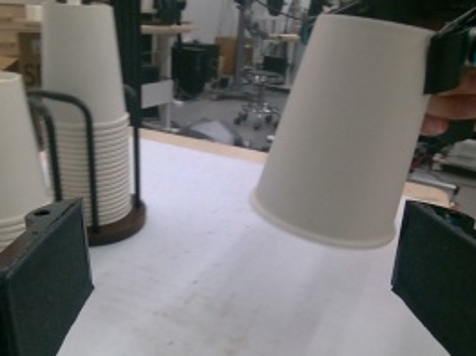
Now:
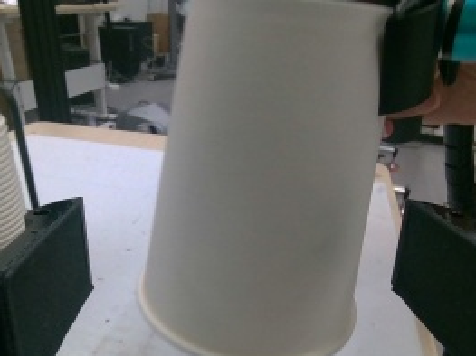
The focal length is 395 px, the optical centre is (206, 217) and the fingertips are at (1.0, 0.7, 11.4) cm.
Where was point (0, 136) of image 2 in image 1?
[124, 127]
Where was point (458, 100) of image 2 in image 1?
out of view
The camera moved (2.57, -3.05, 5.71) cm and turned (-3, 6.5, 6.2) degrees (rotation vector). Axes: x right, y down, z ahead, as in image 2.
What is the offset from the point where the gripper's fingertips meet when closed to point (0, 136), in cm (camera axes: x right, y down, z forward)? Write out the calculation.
Same point in image 1: (124, 127)
Lens distortion: small
With the camera's turn undone = (124, 127) rotated by (3, -6.5, -6.2) degrees = (64, 114)
Shift in x = 64 - 0 = 64 px
Pixels from centre = 64 - 206 = -142 px
Depth = (focal length * move right - pixels from centre * move ahead) / shift = (395 * 2.57 - (-142) * 5.71) / 64 = (1015.15 - (-810.82)) / 64 = 1825.97 / 64 = 28.5 cm
Right of the camera = (x - centre x) * depth / focal length = (0 - 206) * 28.5 / 395 = -14.9 cm
Down from the camera = (y - centre y) * depth / focal length = (136 - 217) * 28.5 / 395 = -5.8 cm
From the fingertips = (right, down, depth) - fingertips = (-14.9, -5.8, 28.5) - (1.0, 0.7, 11.4) = (-15.9, -6.5, 17.1) cm
Would the fingertips close on that exact spot? no
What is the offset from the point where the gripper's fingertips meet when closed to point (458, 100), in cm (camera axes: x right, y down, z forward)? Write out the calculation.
Same point in image 1: out of view, so can't triangulate
Depth ~ 20.2 cm
Right of the camera ~ 13.1 cm
Down from the camera ~ -6.1 cm
From the fingertips = (right, down, depth) - fingertips = (13.1, -6.1, 20.2) - (1.0, 0.7, 11.4) = (12.1, -6.8, 8.8) cm
Would the fingertips close on that exact spot? no
